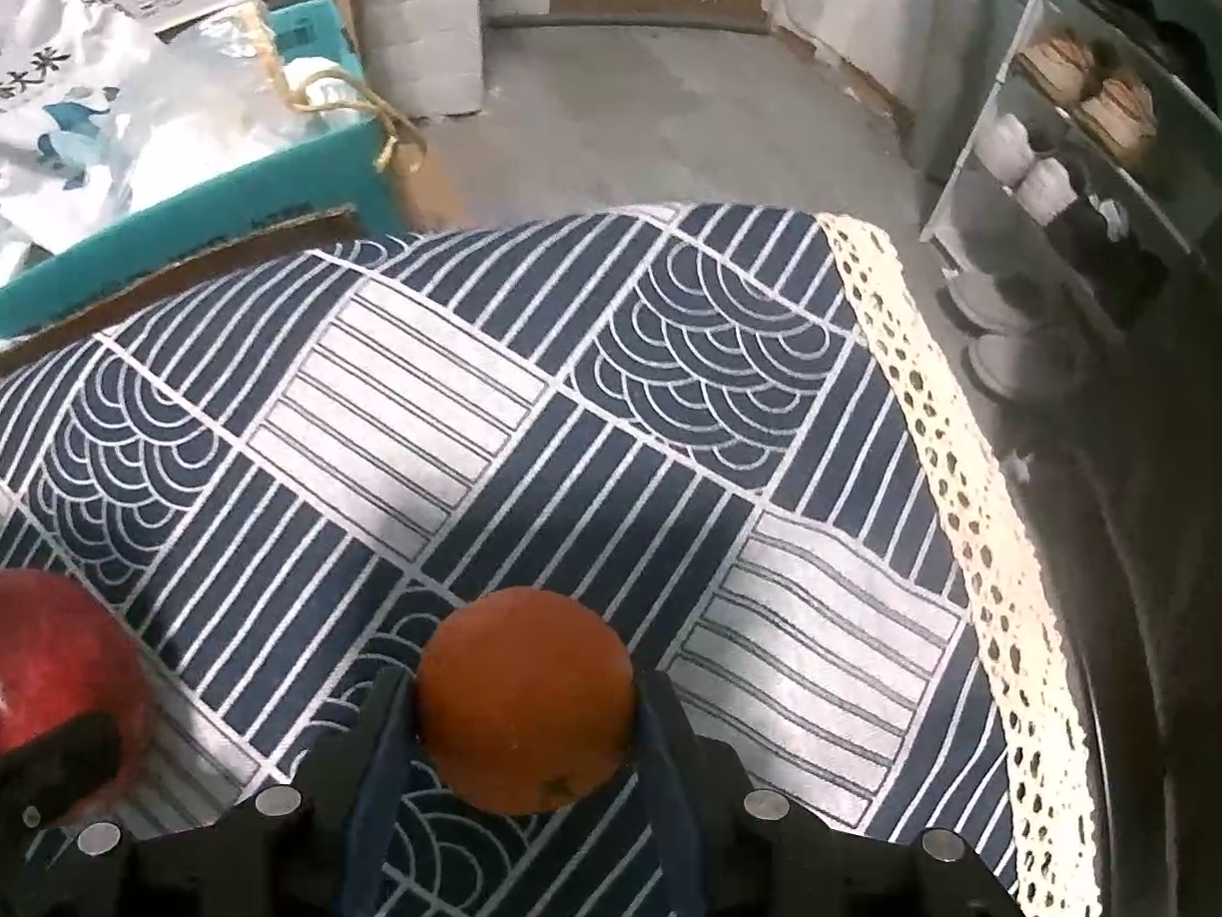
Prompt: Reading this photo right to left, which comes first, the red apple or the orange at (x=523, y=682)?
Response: the orange

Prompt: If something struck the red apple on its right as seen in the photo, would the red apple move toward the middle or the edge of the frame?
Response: the edge

